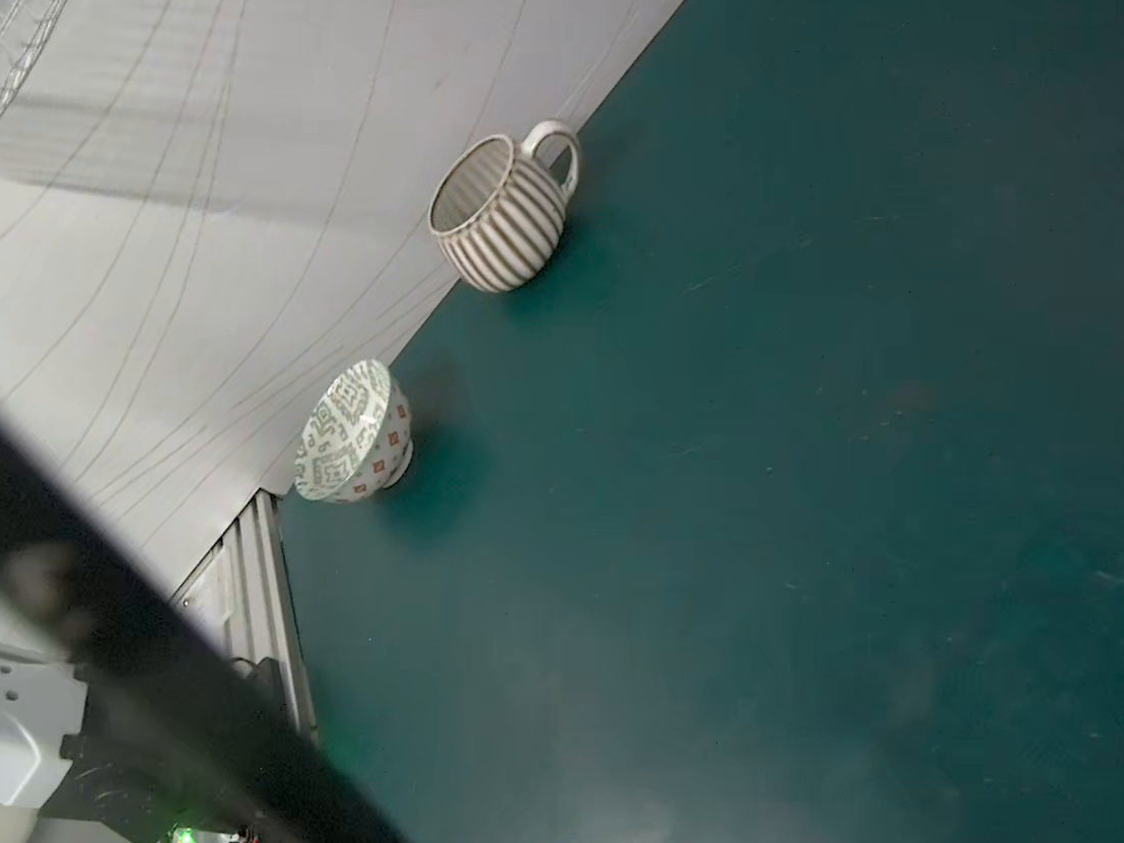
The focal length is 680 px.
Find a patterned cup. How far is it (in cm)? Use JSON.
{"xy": [500, 200], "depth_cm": 51.7}
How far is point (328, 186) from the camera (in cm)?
59.8
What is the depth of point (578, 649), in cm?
39.2
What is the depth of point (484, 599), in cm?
46.0
